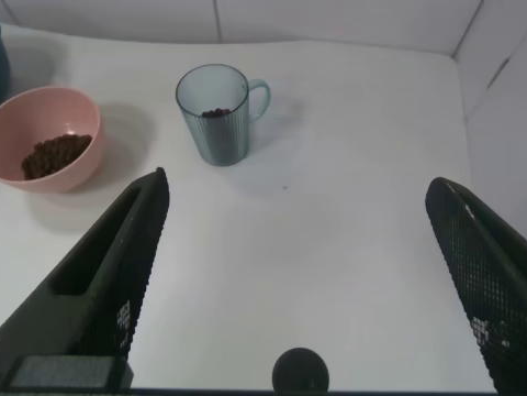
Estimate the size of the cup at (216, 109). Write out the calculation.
True size ≈ 10.9 cm
Edges: (199, 151), (234, 68)
Size in pixels = √((234 - 199)² + (151 - 68)²) = 90 px
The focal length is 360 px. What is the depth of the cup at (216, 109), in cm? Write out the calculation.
Depth = focal length · true size / size in pixels = 360 · 10.9 / 90 = 43.6 cm
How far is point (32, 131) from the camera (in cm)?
46.3
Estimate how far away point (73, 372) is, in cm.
6.1
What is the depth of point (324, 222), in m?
0.438
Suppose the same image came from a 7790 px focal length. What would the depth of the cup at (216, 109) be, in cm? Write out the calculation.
Depth = focal length · true size / size in pixels = 7790 · 10.9 / 90 = 943.5 cm
